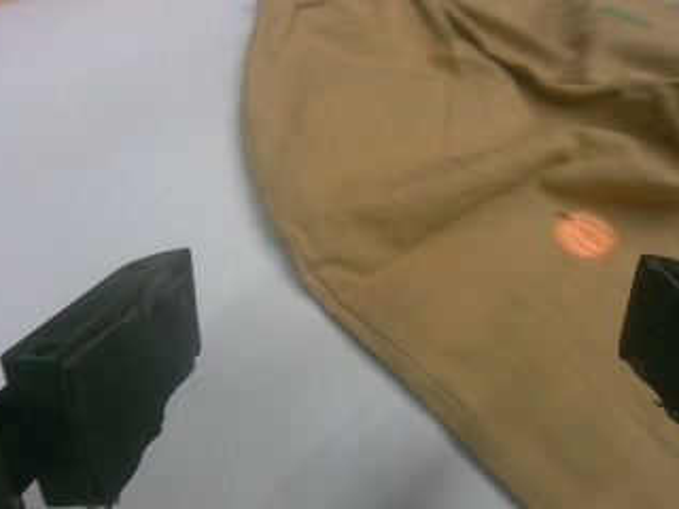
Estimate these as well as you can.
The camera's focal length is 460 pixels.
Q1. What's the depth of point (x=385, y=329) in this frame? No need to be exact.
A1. roughly 16 centimeters

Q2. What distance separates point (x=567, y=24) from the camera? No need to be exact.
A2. roughly 26 centimeters

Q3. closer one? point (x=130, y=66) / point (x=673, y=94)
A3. point (x=673, y=94)

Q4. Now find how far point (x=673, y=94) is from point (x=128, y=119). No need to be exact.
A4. roughly 25 centimeters

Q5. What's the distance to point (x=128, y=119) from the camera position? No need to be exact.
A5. roughly 22 centimeters

